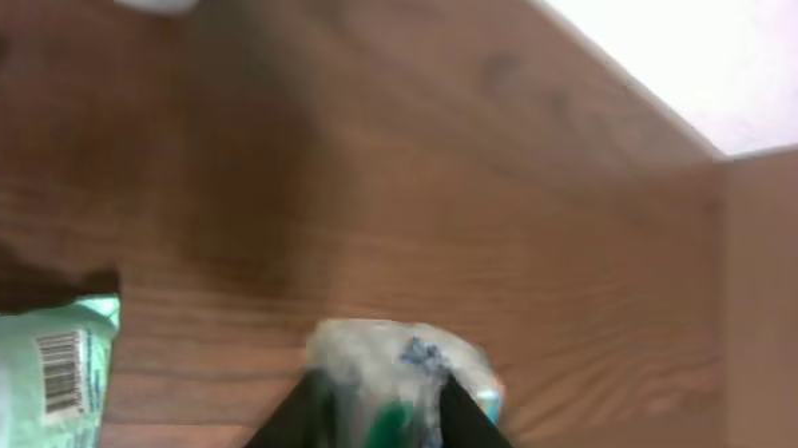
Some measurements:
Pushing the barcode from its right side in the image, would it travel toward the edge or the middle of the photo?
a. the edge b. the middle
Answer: a.
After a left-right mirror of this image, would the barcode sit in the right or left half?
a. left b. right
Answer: b.
